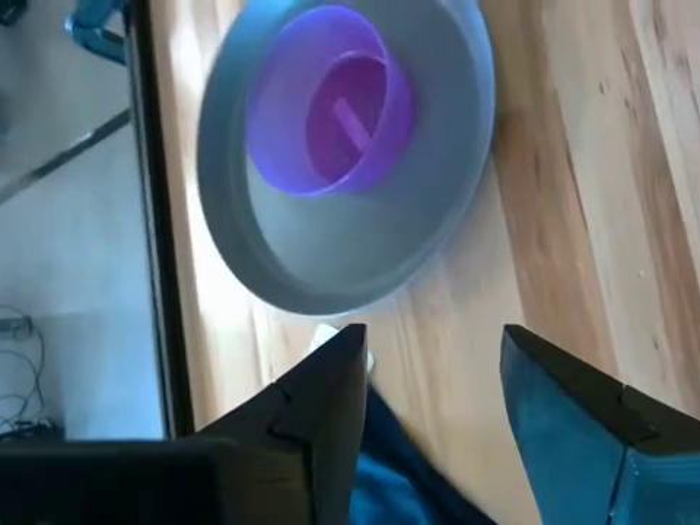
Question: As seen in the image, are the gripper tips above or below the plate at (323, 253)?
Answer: Below

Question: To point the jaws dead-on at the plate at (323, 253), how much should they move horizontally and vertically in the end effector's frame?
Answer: 6.7 cm to the left, 5.5 cm down

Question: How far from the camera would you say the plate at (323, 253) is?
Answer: About 35.1 cm

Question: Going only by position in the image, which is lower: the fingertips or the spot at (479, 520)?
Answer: The spot at (479, 520)

